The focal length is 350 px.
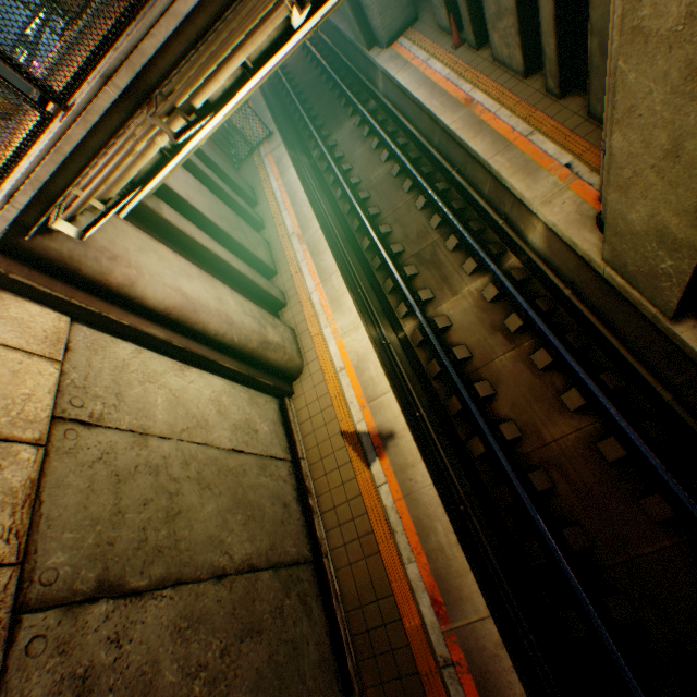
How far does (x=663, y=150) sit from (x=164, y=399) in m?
7.28

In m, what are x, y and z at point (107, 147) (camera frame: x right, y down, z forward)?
(-2.81, -2.34, 4.07)

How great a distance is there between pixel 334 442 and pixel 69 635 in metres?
5.01

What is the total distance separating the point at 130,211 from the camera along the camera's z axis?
6.90 metres

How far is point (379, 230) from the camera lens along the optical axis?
36.1 ft

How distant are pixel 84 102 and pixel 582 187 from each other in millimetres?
8120

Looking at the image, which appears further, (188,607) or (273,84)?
(273,84)

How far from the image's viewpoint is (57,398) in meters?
4.38

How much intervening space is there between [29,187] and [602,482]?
928 centimetres

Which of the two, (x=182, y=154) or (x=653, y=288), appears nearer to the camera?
(x=653, y=288)

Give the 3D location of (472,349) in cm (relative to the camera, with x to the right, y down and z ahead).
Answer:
(289, 1, 816)

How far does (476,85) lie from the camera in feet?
31.2

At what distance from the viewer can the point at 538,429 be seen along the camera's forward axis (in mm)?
6859

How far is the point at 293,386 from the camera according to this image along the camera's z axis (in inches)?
352

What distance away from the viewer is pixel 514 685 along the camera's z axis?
4.81 metres

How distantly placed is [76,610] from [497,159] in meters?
10.6

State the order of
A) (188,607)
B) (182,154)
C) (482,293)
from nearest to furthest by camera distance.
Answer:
(188,607)
(182,154)
(482,293)

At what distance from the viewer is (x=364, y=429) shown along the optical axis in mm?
7445

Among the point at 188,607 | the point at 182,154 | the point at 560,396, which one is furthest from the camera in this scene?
the point at 560,396

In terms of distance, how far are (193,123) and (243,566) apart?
6.45m

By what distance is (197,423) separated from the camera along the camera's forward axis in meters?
6.12

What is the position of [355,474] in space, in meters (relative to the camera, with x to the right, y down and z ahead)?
(0.15, 2.59, 7.17)

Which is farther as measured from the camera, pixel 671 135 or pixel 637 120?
pixel 637 120
